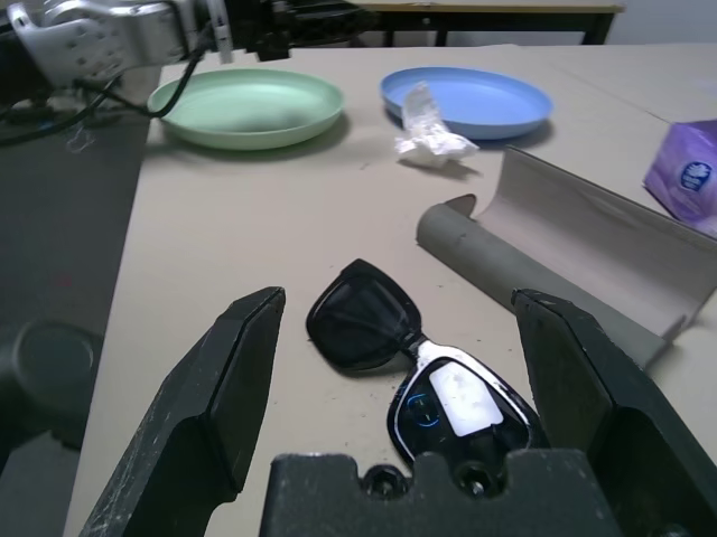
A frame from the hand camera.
(1) How far is the spot at x=285, y=27 located from the sunglasses near x=364, y=319?
Solution: 9.9 in.
(2) How far is the spot at x=77, y=178 located from the spot at x=695, y=505?
Solution: 81.9 in.
(3) How far is the spot at x=223, y=157 located from the spot at x=28, y=218?
Solution: 60.1 in.
(4) How far is the spot at x=524, y=214 located from the spot at x=170, y=434?
Solution: 11.6 in.
(5) which is nearer, the sunglasses near x=364, y=319 or the spot at x=170, y=434
Solution: The spot at x=170, y=434.
(6) What is the depth value of the spot at x=28, y=218?
Solution: 59.4 in.
(7) Depth of the spot at x=285, y=27 from the viewer?
Solution: 13.4 in.
(8) Need the camera-distance difference: the spot at x=524, y=214 minus the spot at x=695, y=505.
Solution: 9.9 in.
